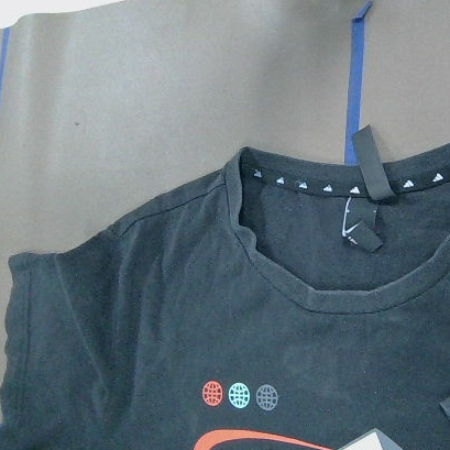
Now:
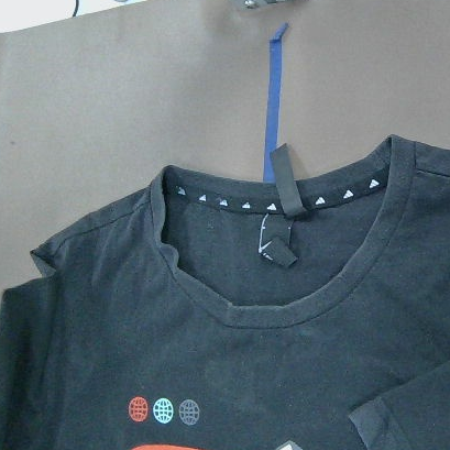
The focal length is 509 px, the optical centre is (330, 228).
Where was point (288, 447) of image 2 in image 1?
[374, 435]
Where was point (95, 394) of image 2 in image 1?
[166, 377]
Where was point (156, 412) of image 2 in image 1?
[232, 396]
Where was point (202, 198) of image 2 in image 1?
[280, 181]
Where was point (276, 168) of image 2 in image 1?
[360, 151]
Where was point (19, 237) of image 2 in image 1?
[84, 218]
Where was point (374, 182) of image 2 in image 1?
out of view
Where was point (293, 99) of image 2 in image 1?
[376, 80]
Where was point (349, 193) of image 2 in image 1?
[439, 176]
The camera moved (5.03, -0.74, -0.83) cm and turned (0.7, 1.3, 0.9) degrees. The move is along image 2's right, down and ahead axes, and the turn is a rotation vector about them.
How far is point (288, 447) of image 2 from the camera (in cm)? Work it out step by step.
Match in image 1: (374, 435)
Lens distortion: small
With the camera's turn undone = (374, 435) rotated by (-0.7, -1.3, -0.9) degrees = (366, 441)
Disparity in x = 366 − 288 = 78 px
Pixels from centre = 366 − 330 = 36 px
Depth = (focal length × move right − pixels from centre × move ahead) / disparity = (509 × 5.03 − 36 × (-0.83)) / 78 = (2560.27 − (-29.88)) / 78 = 2590.15 / 78 = 33.2 cm
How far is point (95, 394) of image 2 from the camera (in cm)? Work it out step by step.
Match in image 1: (166, 377)
Lens distortion: small
With the camera's turn undone = (166, 377) rotated by (-0.7, -1.3, -0.9) degrees = (155, 388)
Disparity in x = 155 − 95 = 60 px
Pixels from centre = 155 − 330 = -175 px
Depth = (focal length × move right − pixels from centre × move ahead) / disparity = (509 × 5.03 − (-175) × (-0.83)) / 60 = (2560.27 − 145.25) / 60 = 2415.02 / 60 = 40.3 cm
